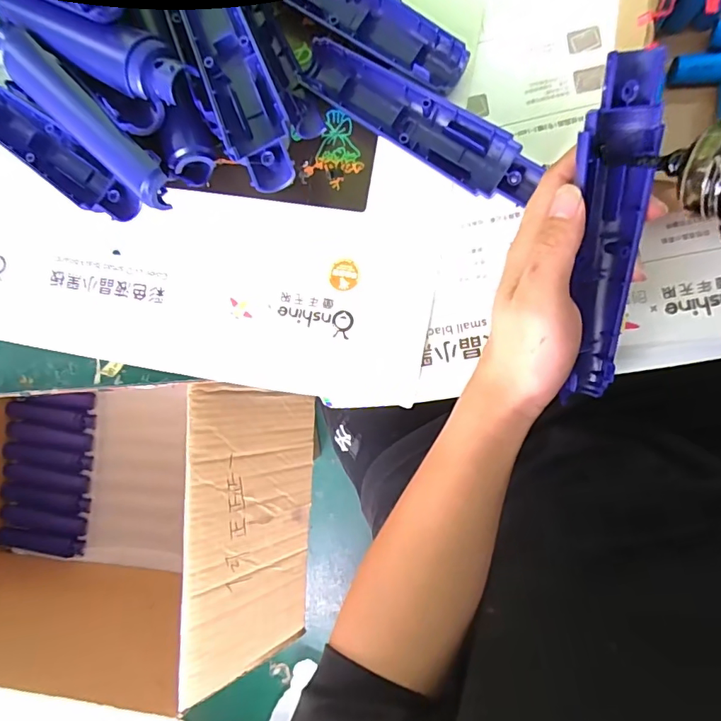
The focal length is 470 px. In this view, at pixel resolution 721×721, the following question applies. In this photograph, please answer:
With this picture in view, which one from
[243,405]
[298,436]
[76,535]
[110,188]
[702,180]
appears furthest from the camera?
[76,535]

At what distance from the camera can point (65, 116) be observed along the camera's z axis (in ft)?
1.056

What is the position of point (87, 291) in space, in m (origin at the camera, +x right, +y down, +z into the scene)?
(-0.200, -0.051, 0.354)

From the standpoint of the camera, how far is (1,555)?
888 millimetres

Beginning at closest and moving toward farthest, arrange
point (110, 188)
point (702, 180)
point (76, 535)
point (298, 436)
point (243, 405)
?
point (702, 180)
point (110, 188)
point (243, 405)
point (298, 436)
point (76, 535)

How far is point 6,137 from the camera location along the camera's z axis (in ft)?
1.188

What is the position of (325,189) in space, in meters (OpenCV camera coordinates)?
(-0.024, -0.115, 0.325)

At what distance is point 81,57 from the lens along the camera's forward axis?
31.4 centimetres

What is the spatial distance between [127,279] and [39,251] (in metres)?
0.077

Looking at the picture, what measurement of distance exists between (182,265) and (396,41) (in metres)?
0.207

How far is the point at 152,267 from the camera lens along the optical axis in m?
0.345

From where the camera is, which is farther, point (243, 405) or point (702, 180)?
point (243, 405)

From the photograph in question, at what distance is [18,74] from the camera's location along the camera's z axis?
0.331 m

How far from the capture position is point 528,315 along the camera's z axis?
22.0 cm

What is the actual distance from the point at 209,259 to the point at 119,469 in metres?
0.672

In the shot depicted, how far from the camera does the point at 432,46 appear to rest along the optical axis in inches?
11.99

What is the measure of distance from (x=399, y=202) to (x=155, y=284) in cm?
18.2

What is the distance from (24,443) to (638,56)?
101.1cm

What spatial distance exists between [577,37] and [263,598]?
0.603 meters

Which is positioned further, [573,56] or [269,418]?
[269,418]

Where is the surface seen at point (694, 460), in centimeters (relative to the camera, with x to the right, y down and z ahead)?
(23.0, 6.9, 32.0)

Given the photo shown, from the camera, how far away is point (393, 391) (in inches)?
12.45

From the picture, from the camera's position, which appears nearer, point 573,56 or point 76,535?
point 573,56
